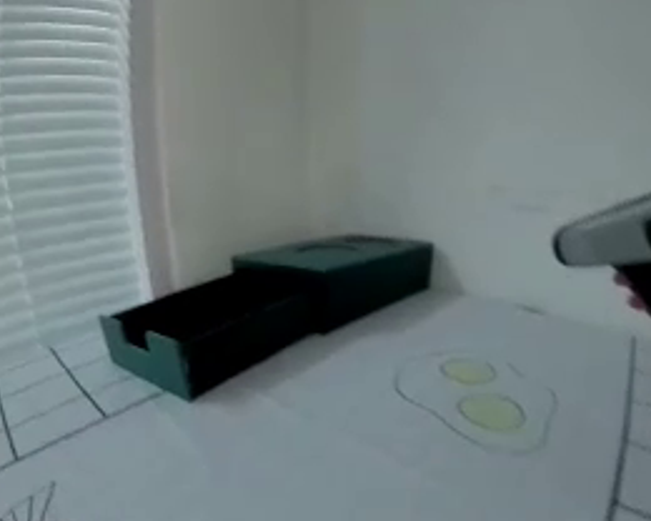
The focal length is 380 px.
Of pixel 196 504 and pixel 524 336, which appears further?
pixel 524 336

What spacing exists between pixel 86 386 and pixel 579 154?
56.3 cm

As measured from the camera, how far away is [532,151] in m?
0.445

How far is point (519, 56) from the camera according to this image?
44.3cm

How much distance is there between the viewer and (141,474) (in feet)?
0.582

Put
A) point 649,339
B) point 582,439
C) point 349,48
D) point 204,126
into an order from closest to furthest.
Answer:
1. point 582,439
2. point 649,339
3. point 204,126
4. point 349,48

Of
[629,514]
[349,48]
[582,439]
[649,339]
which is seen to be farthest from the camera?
[349,48]

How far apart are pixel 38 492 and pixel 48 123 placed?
0.395m

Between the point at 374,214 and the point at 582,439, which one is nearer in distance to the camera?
the point at 582,439

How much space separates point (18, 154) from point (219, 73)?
0.922ft

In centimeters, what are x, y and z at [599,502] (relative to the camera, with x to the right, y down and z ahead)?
(14.8, 11.6, 14.4)

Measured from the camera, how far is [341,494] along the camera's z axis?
0.536ft

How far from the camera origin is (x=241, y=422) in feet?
0.754

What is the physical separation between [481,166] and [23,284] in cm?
56.5

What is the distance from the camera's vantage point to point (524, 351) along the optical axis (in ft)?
1.069

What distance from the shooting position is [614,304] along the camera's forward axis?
1.267ft

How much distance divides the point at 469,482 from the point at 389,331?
8.59 inches

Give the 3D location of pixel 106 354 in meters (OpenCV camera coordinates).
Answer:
(-0.222, 0.083, 0.344)

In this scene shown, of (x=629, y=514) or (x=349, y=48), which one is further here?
(x=349, y=48)

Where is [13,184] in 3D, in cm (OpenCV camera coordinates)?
(-33.2, -10.5, 36.1)

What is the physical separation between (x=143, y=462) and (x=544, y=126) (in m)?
0.525

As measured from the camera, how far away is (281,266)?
0.395m

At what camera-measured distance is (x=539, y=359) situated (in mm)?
310
